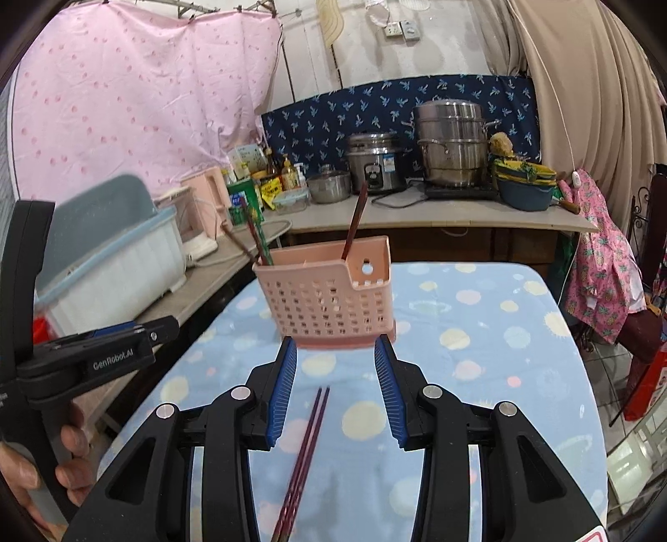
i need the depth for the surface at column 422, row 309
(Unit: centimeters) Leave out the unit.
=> 42.1
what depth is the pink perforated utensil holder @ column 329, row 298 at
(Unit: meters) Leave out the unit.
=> 0.339
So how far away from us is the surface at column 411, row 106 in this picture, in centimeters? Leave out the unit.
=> 96.6
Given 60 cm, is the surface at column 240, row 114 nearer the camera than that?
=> No
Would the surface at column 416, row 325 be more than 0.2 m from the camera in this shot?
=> Yes
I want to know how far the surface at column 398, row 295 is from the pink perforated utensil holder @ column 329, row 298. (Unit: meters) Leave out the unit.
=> 0.179
